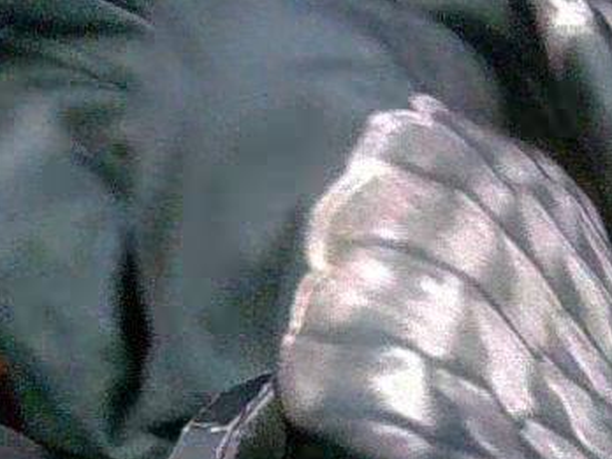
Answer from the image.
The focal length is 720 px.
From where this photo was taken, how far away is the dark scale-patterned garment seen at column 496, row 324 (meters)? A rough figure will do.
0.08 meters
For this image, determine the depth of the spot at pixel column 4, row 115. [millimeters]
196 millimeters
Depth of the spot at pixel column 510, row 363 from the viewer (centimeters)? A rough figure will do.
8 centimeters
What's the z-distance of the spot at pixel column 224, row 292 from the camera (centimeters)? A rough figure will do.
12 centimeters
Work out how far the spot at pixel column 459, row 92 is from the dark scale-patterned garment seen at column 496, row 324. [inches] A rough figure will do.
2 inches
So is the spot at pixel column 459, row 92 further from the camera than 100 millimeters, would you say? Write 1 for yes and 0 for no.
1
